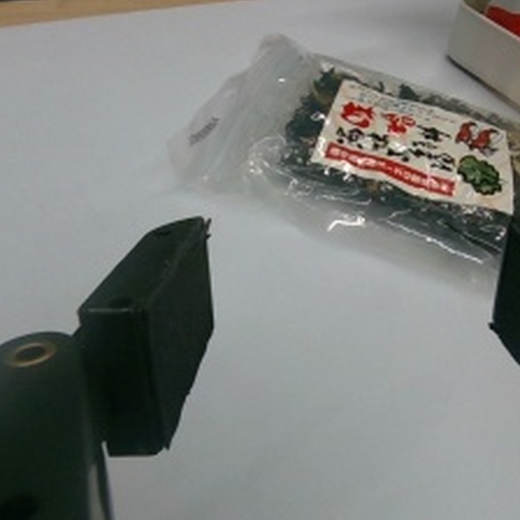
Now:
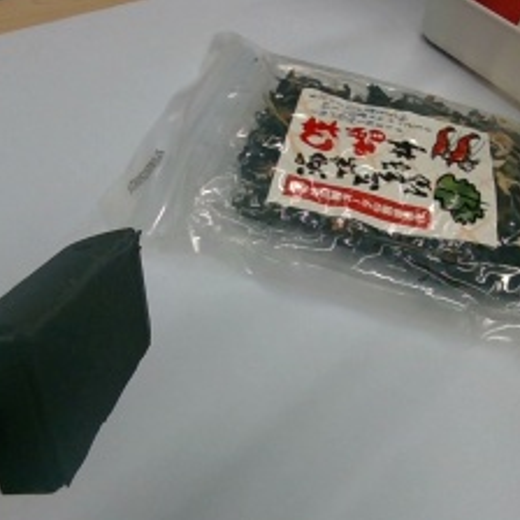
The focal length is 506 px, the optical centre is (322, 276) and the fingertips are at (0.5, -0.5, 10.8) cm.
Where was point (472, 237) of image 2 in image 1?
[491, 205]
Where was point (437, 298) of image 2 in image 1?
[457, 253]
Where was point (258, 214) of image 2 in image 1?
[303, 170]
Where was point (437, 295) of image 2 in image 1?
[457, 251]
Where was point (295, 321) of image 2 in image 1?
[332, 261]
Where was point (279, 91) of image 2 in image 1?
[322, 81]
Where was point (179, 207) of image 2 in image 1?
[234, 159]
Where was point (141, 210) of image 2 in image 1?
[199, 159]
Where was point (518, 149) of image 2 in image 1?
out of view
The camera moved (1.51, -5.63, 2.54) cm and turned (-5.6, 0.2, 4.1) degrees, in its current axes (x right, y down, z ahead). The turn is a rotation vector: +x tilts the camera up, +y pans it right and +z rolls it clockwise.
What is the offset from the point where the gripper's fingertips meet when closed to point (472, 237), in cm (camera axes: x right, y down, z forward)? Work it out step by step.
Match in image 1: (491, 205)
Lens distortion: small
Without the rotation = (491, 205) rotated by (5.6, -0.2, -4.1) degrees = (485, 142)
Parallax in y = 142 - 237 = -95 px
Pixels from centre = 142 - 276 = -134 px
Depth = (focal length × move down - pixels from centre × move ahead) / parallax = (506 × (-5.63) - (-134) × 2.54) / (-95) = (-2848.78 - (-340.36)) / (-95) = -2508.42 / (-95) = 26.4 cm
Right of the camera = (x - centre x) × depth / focal length = (472 - 322) × 26.4 / 506 = 7.8 cm
Down from the camera = (y - centre y) × depth / focal length = (237 - 276) × 26.4 / 506 = -2.0 cm
From the fingertips = (right, down, depth) - fingertips = (7.8, -2.0, 26.4) - (0.5, -0.5, 10.8) = (7.3, -1.5, 15.6) cm
Would the fingertips close on that exact spot? no
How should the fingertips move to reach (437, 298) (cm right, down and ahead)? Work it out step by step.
Match in image 1: (457, 253)
Lens distortion: small
Without the rotation = (457, 253) rotated by (5.6, -0.2, -4.1) degrees = (453, 193)
Parallax in y = 193 - 298 = -105 px
Pixels from centre = 193 - 276 = -83 px
Depth = (focal length × move down - pixels from centre × move ahead) / parallax = (506 × (-5.63) - (-83) × 2.54) / (-105) = (-2848.78 - (-210.82)) / (-105) = -2637.96 / (-105) = 25.1 cm
Right of the camera = (x - centre x) × depth / focal length = (437 - 322) × 25.1 / 506 = 5.7 cm
Down from the camera = (y - centre y) × depth / focal length = (298 - 276) × 25.1 / 506 = 1.1 cm
From the fingertips = (right, down, depth) - fingertips = (5.7, 1.1, 25.1) - (0.5, -0.5, 10.8) = (5.2, 1.6, 14.3) cm
Would the fingertips close on that exact spot? no
